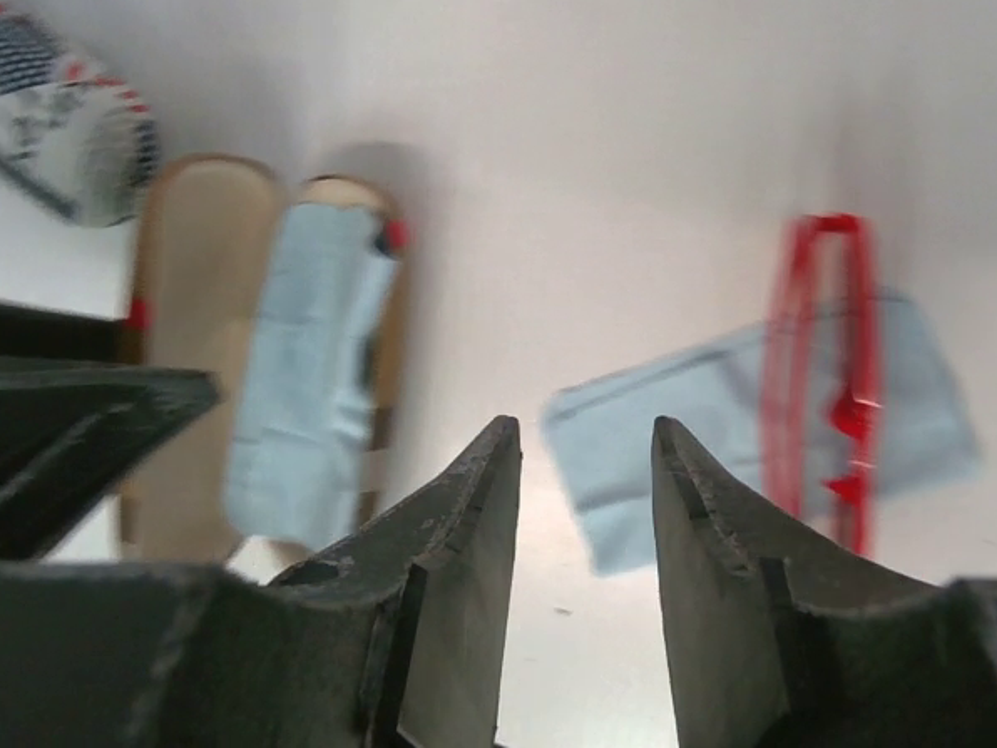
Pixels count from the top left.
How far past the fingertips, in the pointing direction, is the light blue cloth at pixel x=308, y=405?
0.075 m or so.
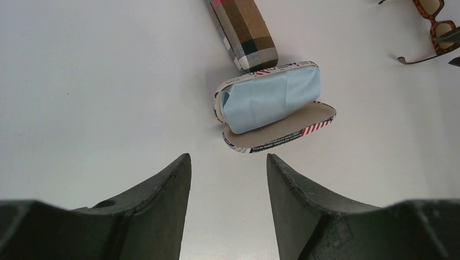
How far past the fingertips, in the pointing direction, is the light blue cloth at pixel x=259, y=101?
0.141 m or so.
